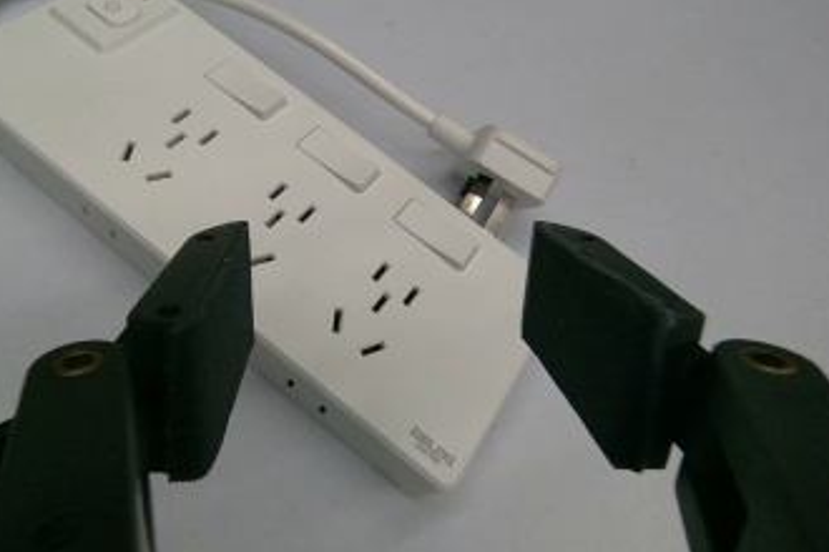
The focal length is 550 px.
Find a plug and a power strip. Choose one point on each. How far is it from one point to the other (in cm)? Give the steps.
Plug: pixel (508, 171), depth ≈ 20.6 cm
Power strip: pixel (141, 116), depth ≈ 18.5 cm
Gap in the image plane ≈ 13.2 cm
Depth gap = 20.6 - 18.5 = 2.1 cm
Straight-line distance = √(gap in the image plane² + depth gap²) = √(13.2² + 2.1²) = 13.4 cm
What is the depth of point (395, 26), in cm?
27.7
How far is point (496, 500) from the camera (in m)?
0.180
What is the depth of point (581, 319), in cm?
9.0
